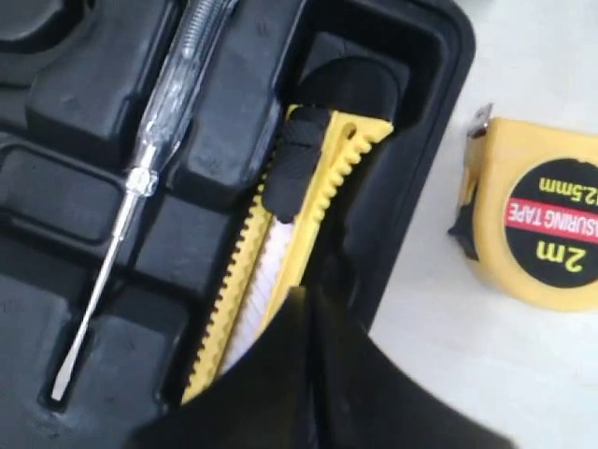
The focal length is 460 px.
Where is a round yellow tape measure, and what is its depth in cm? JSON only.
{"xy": [542, 224], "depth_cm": 14.7}
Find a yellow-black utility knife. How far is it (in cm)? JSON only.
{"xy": [301, 192], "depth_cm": 14.4}
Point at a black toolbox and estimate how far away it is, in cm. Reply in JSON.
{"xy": [426, 104], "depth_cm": 14.0}
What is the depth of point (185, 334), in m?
0.14
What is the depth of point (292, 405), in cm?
6.5
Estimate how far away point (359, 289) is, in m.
0.14
